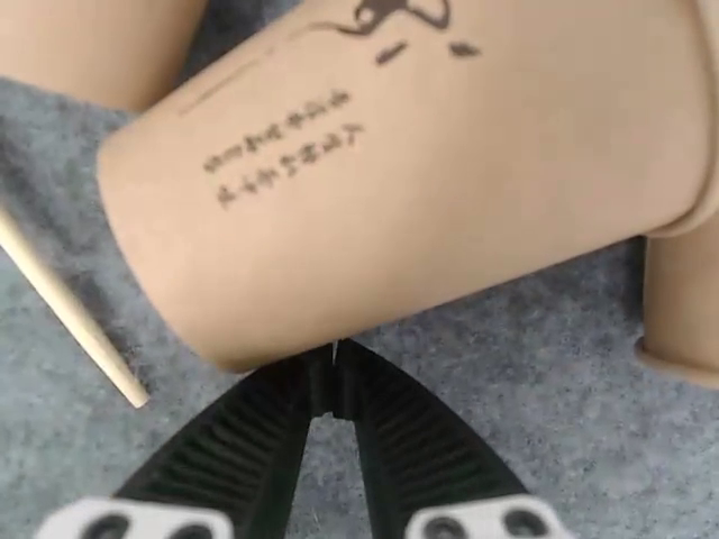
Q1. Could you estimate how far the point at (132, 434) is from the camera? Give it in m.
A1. around 0.133 meters

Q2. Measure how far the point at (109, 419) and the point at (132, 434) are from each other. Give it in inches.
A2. around 0.3 inches

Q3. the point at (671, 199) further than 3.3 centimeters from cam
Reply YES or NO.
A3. YES

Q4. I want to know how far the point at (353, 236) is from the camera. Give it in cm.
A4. around 8.3 centimeters

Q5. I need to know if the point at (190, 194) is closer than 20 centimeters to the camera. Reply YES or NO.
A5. YES

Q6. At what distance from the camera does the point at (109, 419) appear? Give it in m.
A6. around 0.132 meters

